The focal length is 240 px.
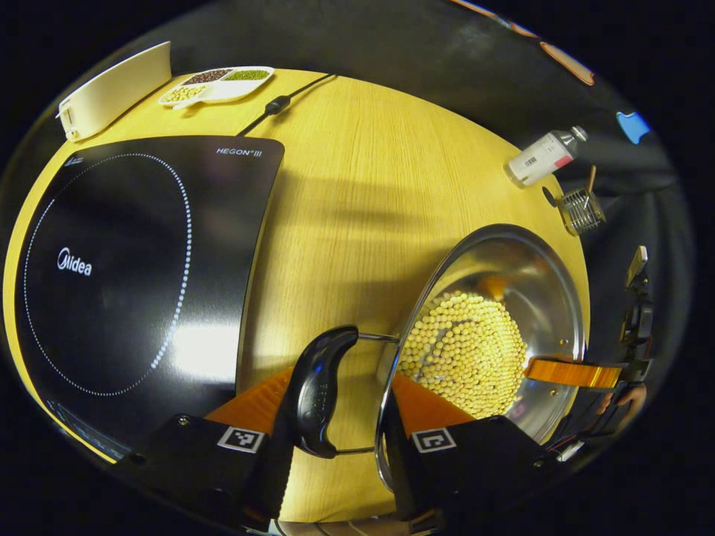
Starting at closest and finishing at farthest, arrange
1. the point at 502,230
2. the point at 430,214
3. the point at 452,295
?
the point at 502,230 < the point at 452,295 < the point at 430,214

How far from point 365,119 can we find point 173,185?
24.4 cm

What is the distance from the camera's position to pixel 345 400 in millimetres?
158

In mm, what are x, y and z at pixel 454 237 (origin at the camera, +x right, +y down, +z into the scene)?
(103, -37, 236)

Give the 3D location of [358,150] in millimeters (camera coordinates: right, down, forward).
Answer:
(4, -145, 229)

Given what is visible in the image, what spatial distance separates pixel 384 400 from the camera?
0.09 metres

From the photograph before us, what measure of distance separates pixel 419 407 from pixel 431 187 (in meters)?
0.24

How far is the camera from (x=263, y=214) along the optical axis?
131 millimetres

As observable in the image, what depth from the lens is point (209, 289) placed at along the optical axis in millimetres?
109

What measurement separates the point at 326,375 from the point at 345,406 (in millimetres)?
89

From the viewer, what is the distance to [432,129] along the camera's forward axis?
285 mm

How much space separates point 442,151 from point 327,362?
314 mm

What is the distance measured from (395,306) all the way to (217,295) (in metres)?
0.14

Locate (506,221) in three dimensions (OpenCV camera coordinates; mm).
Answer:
(204, -72, 275)

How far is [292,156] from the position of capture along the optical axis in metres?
0.20

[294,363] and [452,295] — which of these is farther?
[452,295]

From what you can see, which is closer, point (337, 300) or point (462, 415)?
point (462, 415)

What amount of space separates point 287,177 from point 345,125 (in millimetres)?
118

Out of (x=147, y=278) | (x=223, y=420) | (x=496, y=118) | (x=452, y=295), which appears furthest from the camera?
(x=496, y=118)

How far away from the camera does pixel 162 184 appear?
0.357 ft

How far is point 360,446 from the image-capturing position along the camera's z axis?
0.481 ft

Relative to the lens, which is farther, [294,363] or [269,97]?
[269,97]

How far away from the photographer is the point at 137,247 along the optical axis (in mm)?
97
